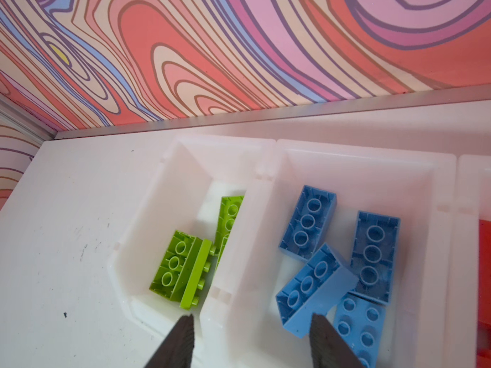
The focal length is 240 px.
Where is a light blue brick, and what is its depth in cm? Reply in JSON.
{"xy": [376, 234], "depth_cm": 19.6}
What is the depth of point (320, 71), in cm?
29.9
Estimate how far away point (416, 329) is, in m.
0.122
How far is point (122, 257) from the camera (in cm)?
22.0
